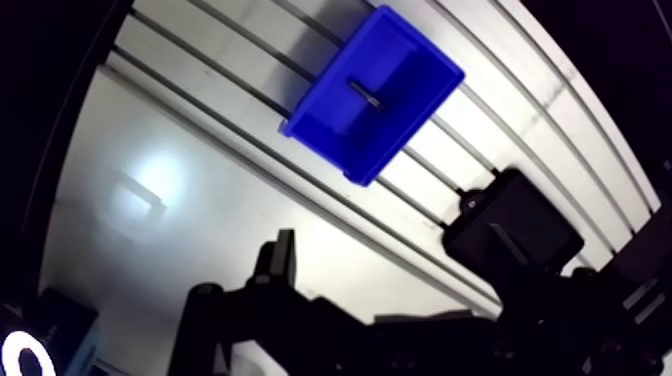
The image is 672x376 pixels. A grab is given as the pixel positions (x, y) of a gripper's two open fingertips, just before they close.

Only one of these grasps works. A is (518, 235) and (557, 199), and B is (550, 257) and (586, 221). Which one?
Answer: A

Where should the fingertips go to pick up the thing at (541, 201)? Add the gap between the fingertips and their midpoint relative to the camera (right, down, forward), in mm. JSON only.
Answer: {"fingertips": [[513, 233], [553, 192]], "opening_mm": 83, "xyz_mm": [298, 30, 479]}

